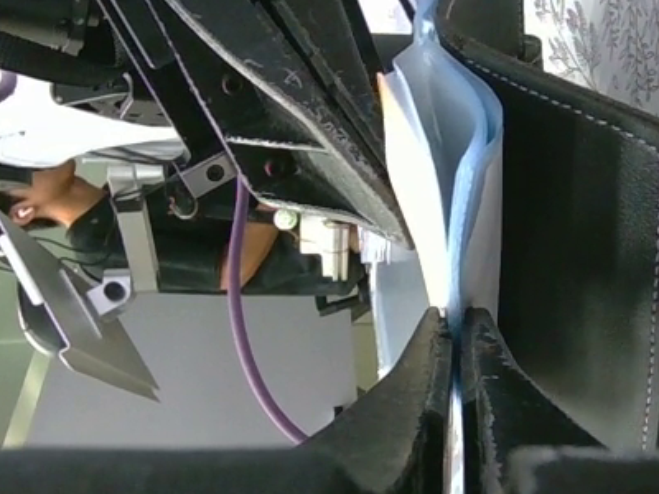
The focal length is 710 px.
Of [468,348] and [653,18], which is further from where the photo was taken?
[653,18]

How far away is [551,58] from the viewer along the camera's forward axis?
0.285m

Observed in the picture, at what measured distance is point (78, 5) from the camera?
0.285 m

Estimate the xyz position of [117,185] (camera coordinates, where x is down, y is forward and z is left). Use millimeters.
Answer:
(-72, 884, 239)

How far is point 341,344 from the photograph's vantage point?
8.327 feet

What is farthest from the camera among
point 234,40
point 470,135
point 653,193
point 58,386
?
point 58,386

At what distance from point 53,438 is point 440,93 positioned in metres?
2.579

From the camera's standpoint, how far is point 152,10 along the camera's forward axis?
21.2 centimetres

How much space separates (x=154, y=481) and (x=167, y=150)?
825mm

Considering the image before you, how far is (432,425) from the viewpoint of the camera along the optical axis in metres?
0.084

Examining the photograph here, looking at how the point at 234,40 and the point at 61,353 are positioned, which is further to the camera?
the point at 61,353

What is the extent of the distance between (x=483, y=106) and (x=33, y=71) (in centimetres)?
24.3

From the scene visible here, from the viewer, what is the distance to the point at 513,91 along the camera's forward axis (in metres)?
0.131

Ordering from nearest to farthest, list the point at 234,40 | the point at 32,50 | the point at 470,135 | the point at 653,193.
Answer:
1. the point at 653,193
2. the point at 470,135
3. the point at 234,40
4. the point at 32,50

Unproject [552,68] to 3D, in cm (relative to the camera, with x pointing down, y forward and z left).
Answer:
(-7.4, 28.3, -9.2)

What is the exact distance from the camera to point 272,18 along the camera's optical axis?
20.4 cm

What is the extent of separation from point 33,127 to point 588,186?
1.428 feet

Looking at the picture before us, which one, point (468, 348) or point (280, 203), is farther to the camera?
point (280, 203)

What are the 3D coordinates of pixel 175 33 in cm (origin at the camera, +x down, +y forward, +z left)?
(-6.1, 21.4, 4.3)

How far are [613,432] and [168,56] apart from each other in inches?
6.56

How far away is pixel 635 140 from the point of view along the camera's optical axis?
0.110 meters

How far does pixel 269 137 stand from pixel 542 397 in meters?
0.147

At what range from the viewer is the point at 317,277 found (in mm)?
1639
